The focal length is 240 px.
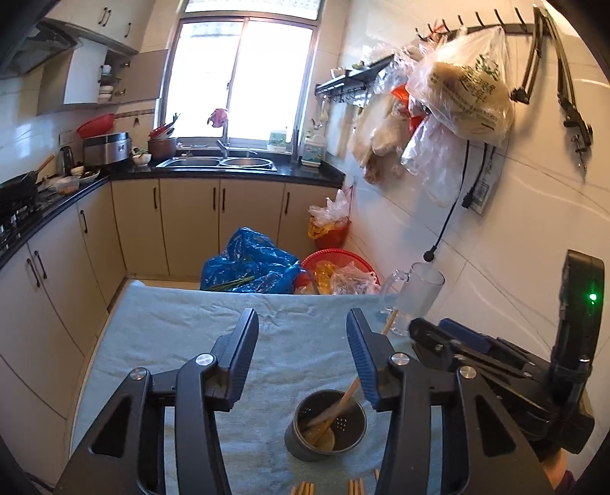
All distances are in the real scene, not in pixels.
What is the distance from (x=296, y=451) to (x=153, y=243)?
1464mm

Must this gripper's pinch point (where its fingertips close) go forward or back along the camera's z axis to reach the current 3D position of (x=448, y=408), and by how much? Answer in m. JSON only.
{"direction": "back", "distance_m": 0.075}

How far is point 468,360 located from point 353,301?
450mm

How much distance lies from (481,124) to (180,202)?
138.6 cm

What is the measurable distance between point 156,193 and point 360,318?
4.582 ft

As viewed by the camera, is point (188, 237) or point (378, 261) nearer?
point (378, 261)

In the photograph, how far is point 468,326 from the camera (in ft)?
1.62

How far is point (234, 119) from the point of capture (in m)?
1.55

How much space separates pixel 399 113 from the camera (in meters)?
0.64

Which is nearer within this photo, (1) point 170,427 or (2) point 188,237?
(1) point 170,427

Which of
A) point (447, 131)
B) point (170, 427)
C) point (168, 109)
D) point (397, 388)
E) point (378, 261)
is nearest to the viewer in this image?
point (397, 388)

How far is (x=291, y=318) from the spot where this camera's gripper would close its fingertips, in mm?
353

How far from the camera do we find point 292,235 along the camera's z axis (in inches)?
57.44

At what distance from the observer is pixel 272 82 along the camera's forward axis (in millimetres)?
1454

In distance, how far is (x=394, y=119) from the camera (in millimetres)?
704

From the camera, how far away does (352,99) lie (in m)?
1.14

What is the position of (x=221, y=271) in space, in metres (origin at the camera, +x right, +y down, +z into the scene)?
(-0.271, 0.058, 0.742)

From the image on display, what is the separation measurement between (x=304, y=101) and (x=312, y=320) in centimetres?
167.2

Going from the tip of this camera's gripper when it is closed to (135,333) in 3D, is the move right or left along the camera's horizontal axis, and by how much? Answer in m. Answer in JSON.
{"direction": "left", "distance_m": 0.310}

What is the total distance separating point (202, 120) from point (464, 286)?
193.4cm

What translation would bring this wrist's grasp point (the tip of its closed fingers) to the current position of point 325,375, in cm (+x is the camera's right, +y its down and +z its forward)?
(3.8, 17.3, 23.2)

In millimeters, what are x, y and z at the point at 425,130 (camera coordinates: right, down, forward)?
(321, -325, 492)

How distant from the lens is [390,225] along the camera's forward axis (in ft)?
2.90

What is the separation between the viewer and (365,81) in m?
0.95

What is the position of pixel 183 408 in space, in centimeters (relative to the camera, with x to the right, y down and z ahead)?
(-3.4, 4.4, 4.9)

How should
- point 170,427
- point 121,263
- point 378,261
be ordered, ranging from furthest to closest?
point 121,263 > point 378,261 > point 170,427

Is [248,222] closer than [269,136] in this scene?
Yes
